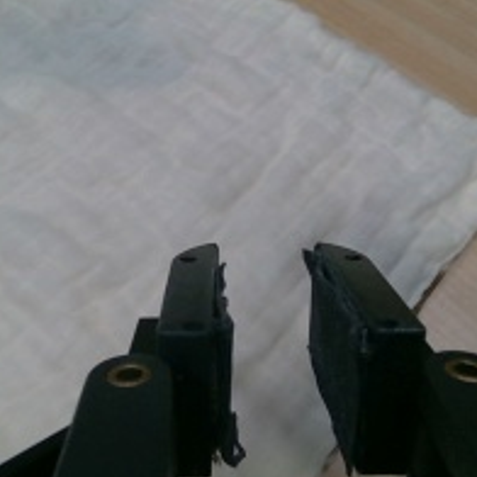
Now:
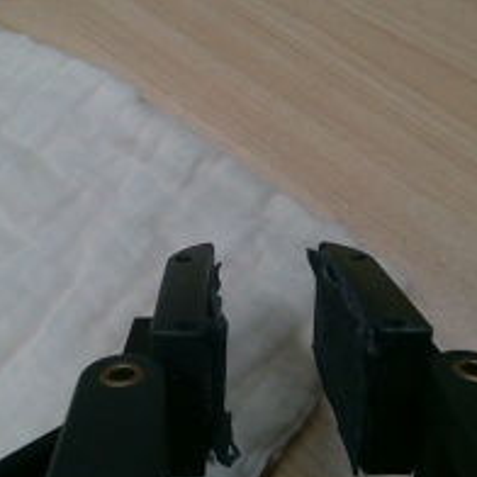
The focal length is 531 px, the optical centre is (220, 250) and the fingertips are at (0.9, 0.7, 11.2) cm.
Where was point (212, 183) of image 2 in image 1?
[383, 87]
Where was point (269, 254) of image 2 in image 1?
[431, 138]
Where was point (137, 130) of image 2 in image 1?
[322, 47]
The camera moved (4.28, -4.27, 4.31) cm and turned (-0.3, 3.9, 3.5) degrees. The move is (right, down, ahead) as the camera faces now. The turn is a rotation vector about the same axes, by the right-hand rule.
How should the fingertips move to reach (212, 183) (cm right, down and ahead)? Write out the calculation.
Same point in image 1: (383, 87)
Lens distortion: small
With the camera's turn undone = (383, 87) rotated by (0.3, -3.9, -3.5) degrees = (334, 78)
Disparity in x = 334 - 212 = 122 px
Pixels from centre = 334 - 220 = 114 px
Depth = (focal length * move right - pixels from centre * move ahead) / disparity = (531 * 4.28 - 114 * 4.31) / 122 = (2272.68 - 491.34) / 122 = 1781.34 / 122 = 14.6 cm
Right of the camera = (x - centre x) * depth / focal length = (212 - 220) * 14.6 / 531 = -0.2 cm
Down from the camera = (y - centre y) * depth / focal length = (183 - 250) * 14.6 / 531 = -1.8 cm
From the fingertips = (right, down, depth) - fingertips = (-0.2, -1.8, 14.6) - (0.9, 0.7, 11.2) = (-1.1, -2.5, 3.4) cm
Would the fingertips close on that exact spot? no
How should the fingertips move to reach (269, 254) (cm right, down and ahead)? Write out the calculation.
Same point in image 1: (431, 138)
Lens distortion: small
With the camera's turn undone = (431, 138) rotated by (0.3, -3.9, -3.5) degrees = (383, 126)
Disparity in y = 126 - 254 = -128 px
Pixels from centre = 126 - 250 = -124 px
Depth = (focal length * move down - pixels from centre * move ahead) / disparity = (531 * (-4.27) - (-124) * 4.31) / (-128) = (-2267.37 - (-534.44)) / (-128) = -1732.93 / (-128) = 13.5 cm
Right of the camera = (x - centre x) * depth / focal length = (269 - 220) * 13.5 / 531 = 1.2 cm
Down from the camera = (y - centre y) * depth / focal length = (254 - 250) * 13.5 / 531 = 0.1 cm
From the fingertips = (right, down, depth) - fingertips = (1.2, 0.1, 13.5) - (0.9, 0.7, 11.2) = (0.3, -0.6, 2.3) cm
Would the fingertips close on that exact spot? no
